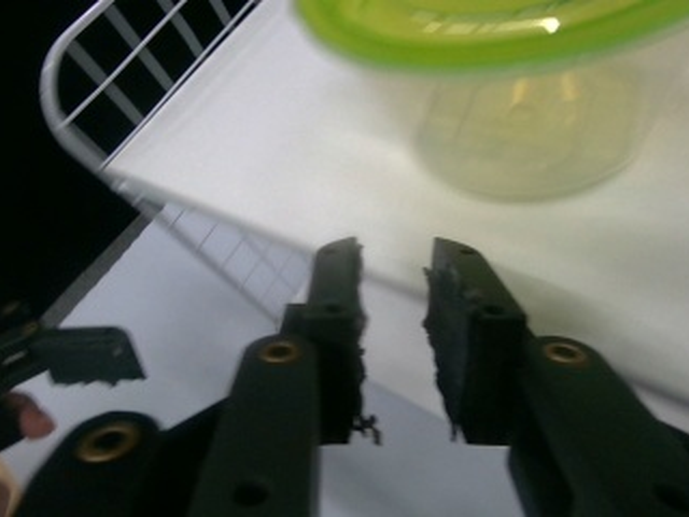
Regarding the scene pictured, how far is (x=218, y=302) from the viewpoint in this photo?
419mm

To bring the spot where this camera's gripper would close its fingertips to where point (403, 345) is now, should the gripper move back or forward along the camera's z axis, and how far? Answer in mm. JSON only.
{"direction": "forward", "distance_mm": 212}

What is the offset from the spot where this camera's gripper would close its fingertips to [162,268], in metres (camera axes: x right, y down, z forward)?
(-0.192, 0.001, 0.356)

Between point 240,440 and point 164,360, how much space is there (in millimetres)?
389

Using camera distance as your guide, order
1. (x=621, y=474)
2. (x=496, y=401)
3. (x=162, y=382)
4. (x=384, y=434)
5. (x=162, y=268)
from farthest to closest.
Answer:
(x=162, y=268) → (x=162, y=382) → (x=384, y=434) → (x=496, y=401) → (x=621, y=474)

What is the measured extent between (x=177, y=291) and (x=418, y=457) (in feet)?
0.889

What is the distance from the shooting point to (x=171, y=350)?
0.411 m

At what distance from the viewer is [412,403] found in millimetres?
313

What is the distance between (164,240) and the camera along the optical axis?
1.608ft

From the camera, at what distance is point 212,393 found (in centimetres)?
37.4

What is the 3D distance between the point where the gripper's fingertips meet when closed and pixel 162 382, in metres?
0.343

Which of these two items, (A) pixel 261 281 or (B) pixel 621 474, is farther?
(A) pixel 261 281

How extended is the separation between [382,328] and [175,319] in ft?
0.665

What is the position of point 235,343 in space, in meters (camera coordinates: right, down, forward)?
(-0.091, 0.071, 0.391)

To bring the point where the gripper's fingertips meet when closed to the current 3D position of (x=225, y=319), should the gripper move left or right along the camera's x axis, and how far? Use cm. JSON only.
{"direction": "left", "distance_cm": 11.4}

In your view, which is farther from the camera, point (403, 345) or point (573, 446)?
point (403, 345)

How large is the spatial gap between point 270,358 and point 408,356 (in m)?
0.261

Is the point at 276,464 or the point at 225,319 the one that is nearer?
the point at 276,464

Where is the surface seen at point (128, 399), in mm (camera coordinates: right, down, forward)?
(-186, 121, 399)

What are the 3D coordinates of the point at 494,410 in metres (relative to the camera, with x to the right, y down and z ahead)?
(0.024, 0.024, 0.075)

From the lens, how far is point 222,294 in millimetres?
423

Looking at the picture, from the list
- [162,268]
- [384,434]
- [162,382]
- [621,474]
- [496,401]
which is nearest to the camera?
[621,474]

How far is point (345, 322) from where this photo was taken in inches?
3.01

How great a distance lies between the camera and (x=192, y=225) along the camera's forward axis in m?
0.487

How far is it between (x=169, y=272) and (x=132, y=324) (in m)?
0.059

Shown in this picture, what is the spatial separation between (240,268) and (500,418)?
37.6 centimetres

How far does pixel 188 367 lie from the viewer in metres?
0.395
